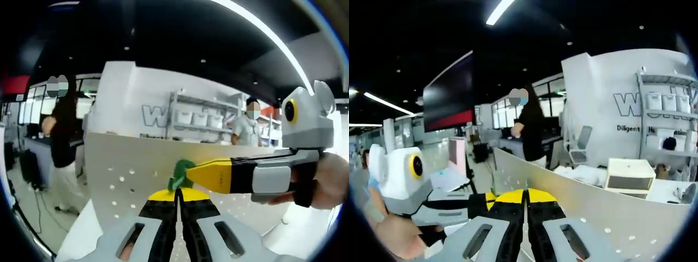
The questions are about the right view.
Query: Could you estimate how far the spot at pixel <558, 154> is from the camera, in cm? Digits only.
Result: 236
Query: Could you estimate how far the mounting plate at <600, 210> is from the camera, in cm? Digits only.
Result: 6
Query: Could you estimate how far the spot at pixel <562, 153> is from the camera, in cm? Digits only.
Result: 221
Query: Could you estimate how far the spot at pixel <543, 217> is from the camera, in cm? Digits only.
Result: 6
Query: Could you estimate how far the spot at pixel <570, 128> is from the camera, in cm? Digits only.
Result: 236
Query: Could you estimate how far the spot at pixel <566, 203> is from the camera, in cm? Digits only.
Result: 9
